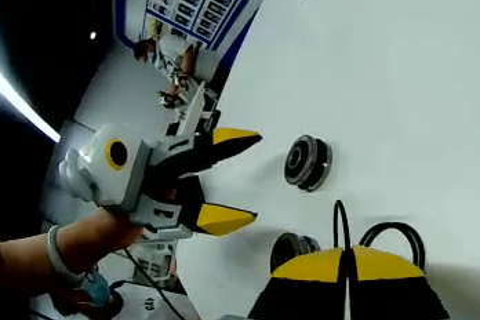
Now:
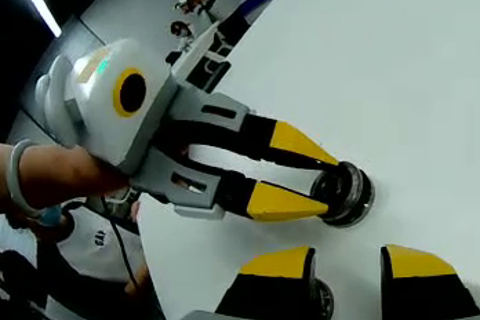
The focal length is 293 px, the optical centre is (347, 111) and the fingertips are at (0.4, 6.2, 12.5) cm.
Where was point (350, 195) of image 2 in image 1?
[308, 159]
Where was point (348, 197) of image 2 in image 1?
[307, 162]
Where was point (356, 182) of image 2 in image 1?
[311, 147]
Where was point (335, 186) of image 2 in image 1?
[297, 156]
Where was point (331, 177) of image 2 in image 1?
[294, 150]
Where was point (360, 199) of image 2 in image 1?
[317, 160]
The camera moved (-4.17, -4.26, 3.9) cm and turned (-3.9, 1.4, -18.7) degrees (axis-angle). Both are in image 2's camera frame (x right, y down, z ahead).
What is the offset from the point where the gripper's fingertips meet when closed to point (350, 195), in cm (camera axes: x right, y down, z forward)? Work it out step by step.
In image 1: (308, 159)
Lens distortion: small
Without the rotation = (308, 159) rotated by (3.9, -1.4, 18.7) degrees = (291, 123)
Shift in y = 123 - 195 = -72 px
Pixels from centre = 123 - 111 = 12 px
Depth = (focal length · move down - pixels from centre · move ahead) / shift = (293 · (-4.26) - 12 · 3.9) / (-72) = (-1248.18 - 46.8) / (-72) = -1294.98 / (-72) = 18.0 cm
Right of the camera ≈ 0.2 cm
Down from the camera ≈ 5.4 cm
From the fingertips = (right, down, depth) - fingertips = (0.2, 5.4, 18.0) - (0.4, 6.2, 12.5) = (-0.2, -0.8, 5.5) cm
Between the fingers? no
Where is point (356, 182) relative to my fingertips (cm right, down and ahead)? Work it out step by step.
In image 1: (311, 147)
Lens distortion: small
Without the rotation = (311, 147) rotated by (3.9, -1.4, 18.7) degrees = (298, 113)
Shift in y = 113 - 182 = -69 px
Pixels from centre = 113 - 111 = 2 px
Depth = (focal length · move down - pixels from centre · move ahead) / shift = (293 · (-4.26) - 2 · 3.9) / (-69) = (-1248.18 - 7.8) / (-69) = -1255.98 / (-69) = 18.2 cm
Right of the camera ≈ 0.6 cm
Down from the camera ≈ 4.6 cm
From the fingertips = (right, down, depth) - fingertips = (0.6, 4.6, 18.2) - (0.4, 6.2, 12.5) = (0.2, -1.6, 5.7) cm
Between the fingers? no
